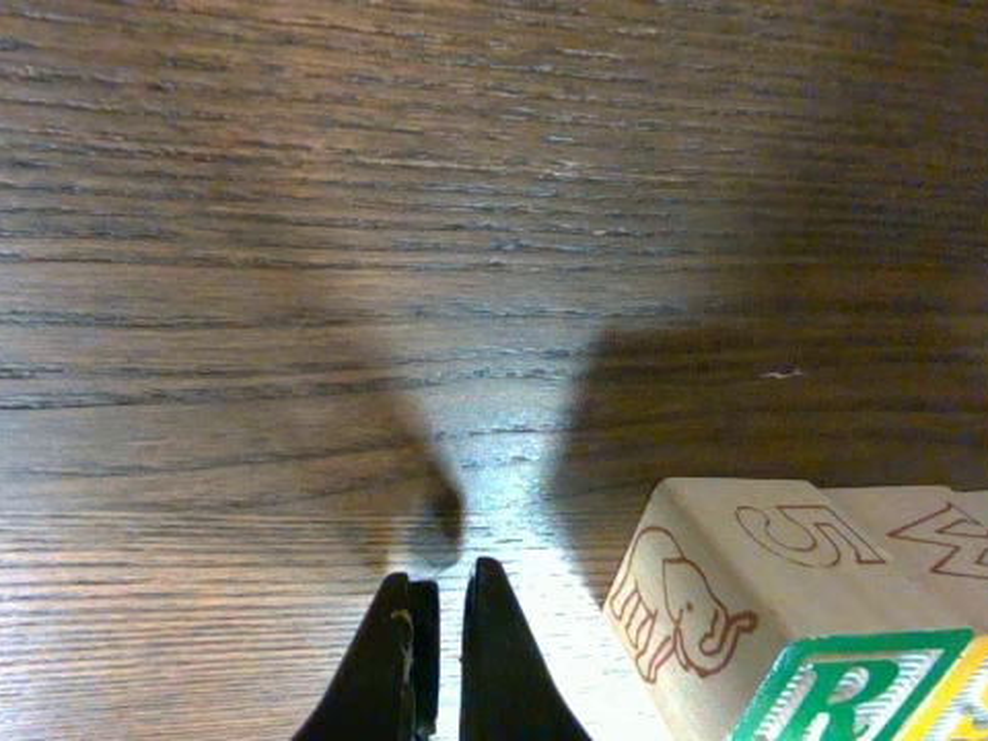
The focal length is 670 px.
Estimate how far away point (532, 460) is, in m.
0.10
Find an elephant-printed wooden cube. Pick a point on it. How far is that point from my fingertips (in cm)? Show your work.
Where the fingertips would meet: at (418, 608), depth ≈ 9.5 cm
Elephant-printed wooden cube: at (756, 575), depth ≈ 8.7 cm
Forward = object depth − fingertip depth = 8.7 − 9.5 = -0.8 cm
Right of the fingertips ≈ 4.4 cm
Down from the fingertips ≈ -0.7 cm
Straight-line distance = √(forward² + right² + down²) = √((-0.8)² + 4.4² + (-0.7)²) = 4.5 cm
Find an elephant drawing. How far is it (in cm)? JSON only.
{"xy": [667, 610], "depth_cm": 9.6}
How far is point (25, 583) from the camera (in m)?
0.09
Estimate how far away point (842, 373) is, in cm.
10.1
